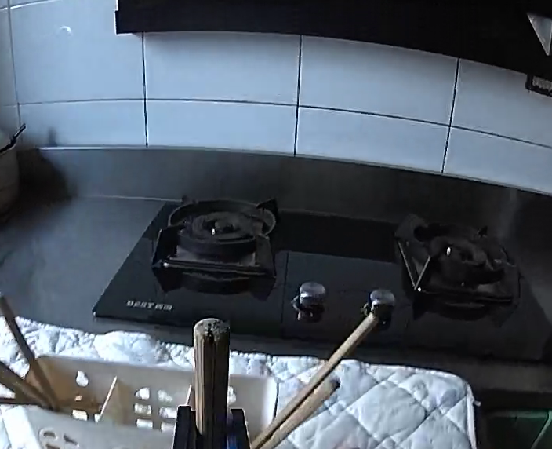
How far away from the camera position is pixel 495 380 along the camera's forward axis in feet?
1.994

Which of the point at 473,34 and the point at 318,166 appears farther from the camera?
the point at 318,166

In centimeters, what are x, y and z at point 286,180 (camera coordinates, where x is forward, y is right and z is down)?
(104.6, 2.4, -9.6)

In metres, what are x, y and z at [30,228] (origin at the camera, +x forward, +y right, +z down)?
(0.918, -0.509, -0.005)

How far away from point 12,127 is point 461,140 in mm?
1046

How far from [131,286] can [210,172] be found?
388 mm

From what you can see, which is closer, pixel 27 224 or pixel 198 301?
pixel 198 301

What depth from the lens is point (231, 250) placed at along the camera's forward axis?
0.808 meters

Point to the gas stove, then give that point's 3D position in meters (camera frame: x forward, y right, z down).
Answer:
[321,269], at (0.839, 0.079, 0.077)

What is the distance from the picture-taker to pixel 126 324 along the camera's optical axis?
657mm

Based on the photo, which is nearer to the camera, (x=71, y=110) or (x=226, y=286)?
(x=226, y=286)

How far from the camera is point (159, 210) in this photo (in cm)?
101.6

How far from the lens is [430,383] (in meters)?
0.553

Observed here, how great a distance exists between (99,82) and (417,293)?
792 mm

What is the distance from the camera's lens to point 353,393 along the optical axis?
533mm

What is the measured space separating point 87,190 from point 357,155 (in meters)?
0.623

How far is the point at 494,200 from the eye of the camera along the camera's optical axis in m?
1.018

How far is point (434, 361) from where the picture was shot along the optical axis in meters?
0.636
